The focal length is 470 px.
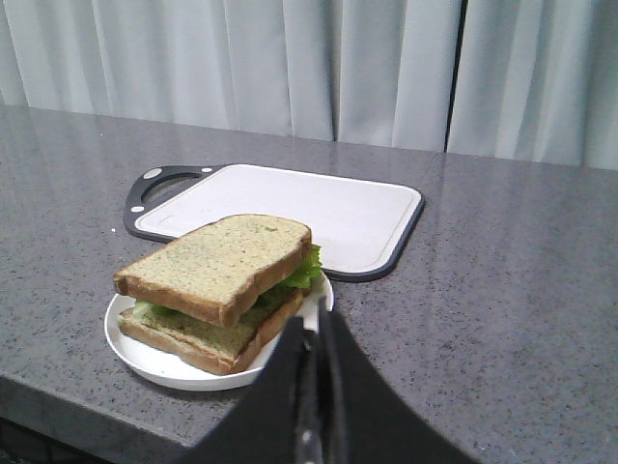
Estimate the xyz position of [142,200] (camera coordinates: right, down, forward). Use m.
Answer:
(-0.213, -0.026, 0.620)

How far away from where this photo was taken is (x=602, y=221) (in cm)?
55.9

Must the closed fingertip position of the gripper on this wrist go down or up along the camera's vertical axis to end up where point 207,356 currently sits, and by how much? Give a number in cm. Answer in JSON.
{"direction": "down", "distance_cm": 6.3}

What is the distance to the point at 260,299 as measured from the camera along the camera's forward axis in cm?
38.1

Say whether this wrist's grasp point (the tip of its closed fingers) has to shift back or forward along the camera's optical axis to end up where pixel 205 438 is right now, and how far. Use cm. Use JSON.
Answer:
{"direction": "back", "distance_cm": 4.9}

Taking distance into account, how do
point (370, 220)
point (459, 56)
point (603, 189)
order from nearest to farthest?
1. point (370, 220)
2. point (603, 189)
3. point (459, 56)

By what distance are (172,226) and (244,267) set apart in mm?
226

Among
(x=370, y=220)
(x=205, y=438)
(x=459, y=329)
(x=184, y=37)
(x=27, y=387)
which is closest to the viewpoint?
(x=205, y=438)

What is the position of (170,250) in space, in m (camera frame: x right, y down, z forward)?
(-0.111, 0.025, 0.391)

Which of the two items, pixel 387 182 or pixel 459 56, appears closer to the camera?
pixel 387 182

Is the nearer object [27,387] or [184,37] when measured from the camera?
[27,387]

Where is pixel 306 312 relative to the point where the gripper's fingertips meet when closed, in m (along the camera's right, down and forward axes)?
(-0.003, 0.046, 0.286)

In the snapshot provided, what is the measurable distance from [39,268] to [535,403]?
0.46 m

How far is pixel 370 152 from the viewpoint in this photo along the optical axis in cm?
80.4

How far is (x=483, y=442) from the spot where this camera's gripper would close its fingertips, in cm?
23.0

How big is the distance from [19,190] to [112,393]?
17.86 inches

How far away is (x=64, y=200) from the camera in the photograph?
63.6 centimetres

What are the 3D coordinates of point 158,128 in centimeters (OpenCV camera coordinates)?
(-29.3, -18.5, 95.1)

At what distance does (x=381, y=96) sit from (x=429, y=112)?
8.6cm

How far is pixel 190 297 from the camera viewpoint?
32.5 centimetres

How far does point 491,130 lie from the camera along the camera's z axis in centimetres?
76.1

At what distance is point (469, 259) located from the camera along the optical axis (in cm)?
48.6

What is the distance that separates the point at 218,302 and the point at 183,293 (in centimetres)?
3.1

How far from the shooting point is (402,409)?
0.07 metres

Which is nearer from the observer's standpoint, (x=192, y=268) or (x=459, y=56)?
(x=192, y=268)

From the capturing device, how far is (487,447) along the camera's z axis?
29.0cm

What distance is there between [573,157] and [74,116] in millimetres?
967
